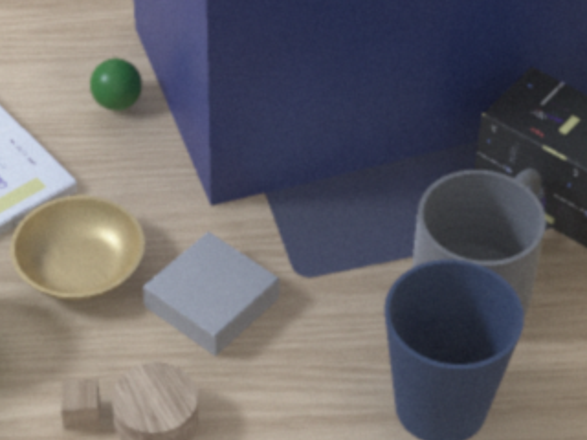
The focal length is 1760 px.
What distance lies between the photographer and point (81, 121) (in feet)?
4.323

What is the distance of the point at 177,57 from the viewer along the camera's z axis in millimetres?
1251

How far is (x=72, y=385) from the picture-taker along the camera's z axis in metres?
1.128

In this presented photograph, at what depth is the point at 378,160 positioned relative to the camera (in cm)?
128.8

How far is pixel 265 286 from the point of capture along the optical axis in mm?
1186

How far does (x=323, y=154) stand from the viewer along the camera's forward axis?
49.72 inches

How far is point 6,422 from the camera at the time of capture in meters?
1.137

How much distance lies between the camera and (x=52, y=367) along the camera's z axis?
1.166 m
